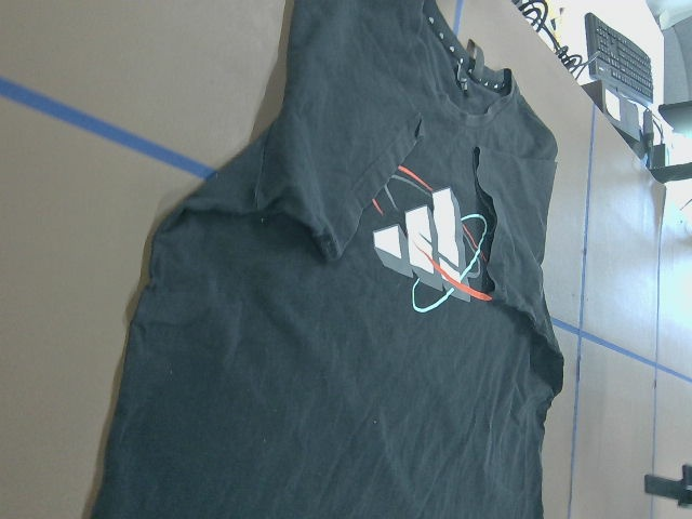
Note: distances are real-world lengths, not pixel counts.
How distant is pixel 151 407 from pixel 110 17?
24.1 centimetres

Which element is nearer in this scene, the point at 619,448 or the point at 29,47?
the point at 29,47

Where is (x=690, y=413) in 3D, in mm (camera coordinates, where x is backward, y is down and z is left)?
(-1217, 368, -837)

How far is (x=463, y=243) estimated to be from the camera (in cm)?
56.0

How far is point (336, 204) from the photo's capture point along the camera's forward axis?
420mm

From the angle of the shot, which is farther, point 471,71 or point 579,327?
point 579,327

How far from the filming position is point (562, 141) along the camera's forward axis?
0.767 meters

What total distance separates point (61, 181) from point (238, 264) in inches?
4.77

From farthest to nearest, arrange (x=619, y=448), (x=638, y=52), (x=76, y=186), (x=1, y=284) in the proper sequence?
1. (x=638, y=52)
2. (x=619, y=448)
3. (x=76, y=186)
4. (x=1, y=284)

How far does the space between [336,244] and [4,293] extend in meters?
0.227

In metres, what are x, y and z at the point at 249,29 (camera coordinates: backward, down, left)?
(-0.378, -0.175, 0.073)

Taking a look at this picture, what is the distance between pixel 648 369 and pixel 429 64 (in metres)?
0.819

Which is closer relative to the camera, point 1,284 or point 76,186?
point 1,284

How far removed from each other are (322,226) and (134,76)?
0.163m

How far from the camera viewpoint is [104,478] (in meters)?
0.288

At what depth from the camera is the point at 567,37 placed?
105.3cm

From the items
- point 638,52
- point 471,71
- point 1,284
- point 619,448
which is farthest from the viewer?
point 638,52

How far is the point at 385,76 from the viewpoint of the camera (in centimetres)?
47.5

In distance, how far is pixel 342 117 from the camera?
43.4 cm

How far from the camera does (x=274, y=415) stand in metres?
0.372

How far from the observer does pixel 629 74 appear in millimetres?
1296

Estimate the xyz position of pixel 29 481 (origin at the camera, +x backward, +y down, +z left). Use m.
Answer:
(-0.264, 0.116, 0.168)

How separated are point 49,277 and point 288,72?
226 millimetres
